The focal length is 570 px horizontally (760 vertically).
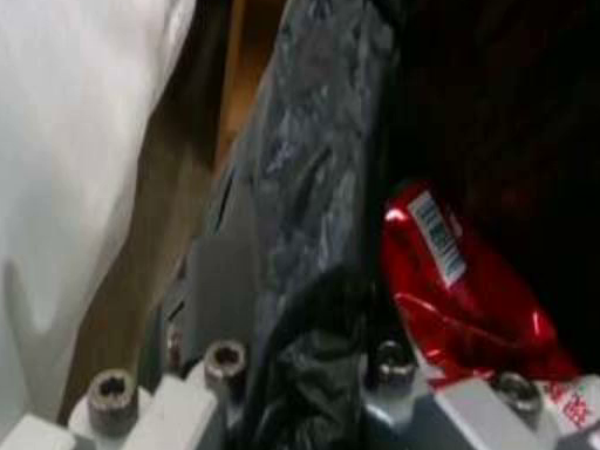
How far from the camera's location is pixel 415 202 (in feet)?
0.803

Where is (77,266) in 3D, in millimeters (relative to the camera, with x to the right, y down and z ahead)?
(-93, 13, 230)

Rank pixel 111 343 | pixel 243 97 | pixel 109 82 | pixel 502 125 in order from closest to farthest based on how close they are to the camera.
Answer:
1. pixel 502 125
2. pixel 109 82
3. pixel 111 343
4. pixel 243 97

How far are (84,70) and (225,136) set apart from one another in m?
0.596

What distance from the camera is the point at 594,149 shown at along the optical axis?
0.712 ft

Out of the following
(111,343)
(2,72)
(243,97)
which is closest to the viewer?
(2,72)

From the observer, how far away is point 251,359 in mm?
97

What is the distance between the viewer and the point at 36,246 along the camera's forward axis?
197mm

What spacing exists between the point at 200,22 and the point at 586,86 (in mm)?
889

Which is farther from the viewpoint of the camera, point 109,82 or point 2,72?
point 109,82

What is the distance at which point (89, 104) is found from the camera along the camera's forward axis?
0.238 m

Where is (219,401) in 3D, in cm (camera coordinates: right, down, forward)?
(-1.3, 2.2, 9.5)

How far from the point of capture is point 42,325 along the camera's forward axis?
205mm

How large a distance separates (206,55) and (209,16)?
0.258 feet

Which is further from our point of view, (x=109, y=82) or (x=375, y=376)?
(x=109, y=82)

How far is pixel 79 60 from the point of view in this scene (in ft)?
0.752

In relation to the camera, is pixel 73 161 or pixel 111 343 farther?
pixel 111 343

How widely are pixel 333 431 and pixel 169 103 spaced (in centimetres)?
87.1

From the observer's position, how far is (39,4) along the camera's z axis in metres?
0.202

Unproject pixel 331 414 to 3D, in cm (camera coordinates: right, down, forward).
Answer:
(0.5, 2.3, 9.3)

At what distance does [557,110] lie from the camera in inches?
8.35

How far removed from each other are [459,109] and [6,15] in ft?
0.524

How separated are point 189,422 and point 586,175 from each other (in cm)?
18.7
